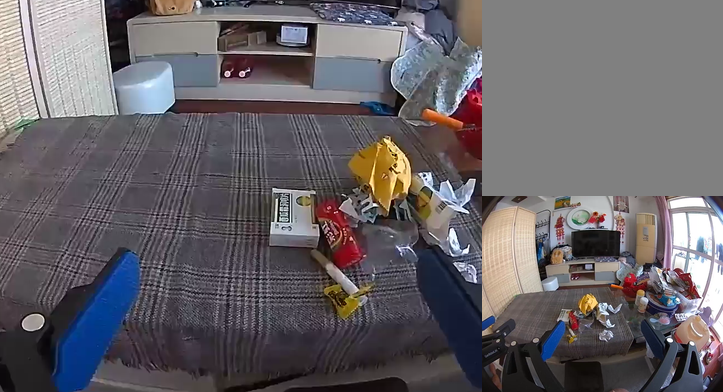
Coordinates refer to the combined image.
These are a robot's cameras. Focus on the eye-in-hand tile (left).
I'm wondering how far the white medicine box @ (294, 219) is from the plaid cloth @ (170, 185). -> about 8.8 inches
I'm wondering how far the red packet @ (339, 235) is from point (2, 148). -> about 30.6 inches
I'm wondering how far the crumpled yellow wrapper @ (380, 174) is from point (237, 40). -> about 59.0 inches
I'm wondering how far point (191, 337) is from point (326, 173). -> about 14.2 inches
